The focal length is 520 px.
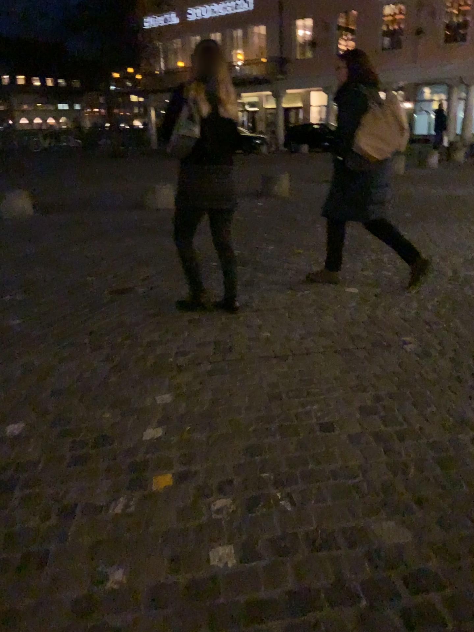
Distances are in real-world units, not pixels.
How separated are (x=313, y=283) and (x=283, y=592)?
2.88m

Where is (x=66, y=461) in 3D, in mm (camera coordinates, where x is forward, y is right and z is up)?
(2107, -681, -614)

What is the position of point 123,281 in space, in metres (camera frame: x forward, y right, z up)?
(4.57, -0.98, 0.24)

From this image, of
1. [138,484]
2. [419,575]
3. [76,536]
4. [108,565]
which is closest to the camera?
[419,575]

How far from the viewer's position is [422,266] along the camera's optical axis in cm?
448

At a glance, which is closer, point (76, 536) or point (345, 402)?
point (76, 536)

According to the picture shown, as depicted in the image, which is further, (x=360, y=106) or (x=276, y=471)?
(x=360, y=106)

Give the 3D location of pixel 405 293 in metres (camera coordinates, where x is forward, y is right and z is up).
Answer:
(3.83, 1.24, 0.11)

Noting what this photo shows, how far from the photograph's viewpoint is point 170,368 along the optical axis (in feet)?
9.34

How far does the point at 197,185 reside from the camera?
3268mm

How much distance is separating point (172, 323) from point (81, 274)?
1.84 metres

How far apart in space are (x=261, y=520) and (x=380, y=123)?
8.82 ft

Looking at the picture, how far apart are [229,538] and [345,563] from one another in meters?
0.36

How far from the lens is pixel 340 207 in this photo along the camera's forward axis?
12.4ft

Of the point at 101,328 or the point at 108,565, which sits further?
the point at 101,328

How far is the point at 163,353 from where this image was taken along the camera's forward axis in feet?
9.97

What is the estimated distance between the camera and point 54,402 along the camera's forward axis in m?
2.58

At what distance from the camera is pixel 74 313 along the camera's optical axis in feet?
12.6

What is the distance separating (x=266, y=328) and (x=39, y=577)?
202 centimetres

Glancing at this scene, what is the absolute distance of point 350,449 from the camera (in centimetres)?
204

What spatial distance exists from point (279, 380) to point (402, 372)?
2.04ft

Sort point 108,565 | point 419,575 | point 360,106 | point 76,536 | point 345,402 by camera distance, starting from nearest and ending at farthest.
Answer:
1. point 419,575
2. point 108,565
3. point 76,536
4. point 345,402
5. point 360,106

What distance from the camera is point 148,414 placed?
2396 millimetres
